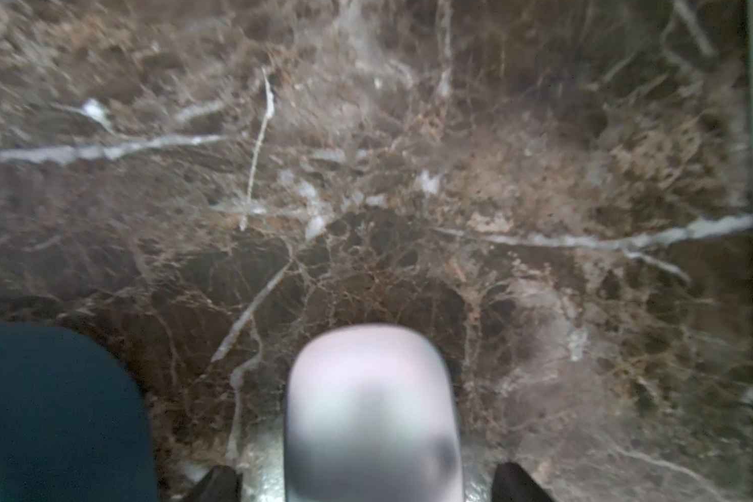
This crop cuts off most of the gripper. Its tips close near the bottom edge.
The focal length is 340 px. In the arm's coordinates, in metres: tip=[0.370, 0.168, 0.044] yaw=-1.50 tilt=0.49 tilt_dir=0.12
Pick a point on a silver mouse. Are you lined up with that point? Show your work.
Silver mouse: pixel (374, 461)
Spot straight below the gripper: (362, 470)
Error right in the picture ~ 0.004 m
Error up in the picture ~ 0.002 m
Picture right, in the arm's axes = (cos(yaw), sin(yaw)) = (cos(-1.50), sin(-1.50)) = (0.071, -0.997)
Picture up, in the arm's axes = (-sin(yaw), cos(yaw)) = (0.997, 0.071)
Move = error right * picture right + error up * picture up = 0.004 * (0.071, -0.997) + 0.002 * (0.997, 0.071) = (0.002, -0.004) m
Target = tip + move = (0.370, 0.168) + (0.002, -0.004) = (0.372, 0.164) m
Distance to move = sqrt(0.002**2 + (-0.004)**2) = 0.004 m
Lined up (within 0.02 m)? 0.004 < 0.02, so yes
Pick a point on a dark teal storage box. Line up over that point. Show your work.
Dark teal storage box: pixel (9, 434)
Spot straight below the gripper: (362, 470)
Error right in the picture ~ -0.074 m
Error up in the picture ~ 0.021 m
Picture right, in the arm's axes = (cos(yaw), sin(yaw)) = (cos(-1.50), sin(-1.50)) = (0.071, -0.997)
Picture up, in the arm's axes = (-sin(yaw), cos(yaw)) = (0.997, 0.071)
Move = error right * picture right + error up * picture up = -0.074 * (0.071, -0.997) + 0.021 * (0.997, 0.071) = (0.016, 0.075) m
Target = tip + move = (0.370, 0.168) + (0.016, 0.075) = (0.386, 0.243) m
Distance to move = sqrt(0.016**2 + 0.075**2) = 0.077 m
Lined up already (within 0.02 m)? 0.077 >= 0.02, so no
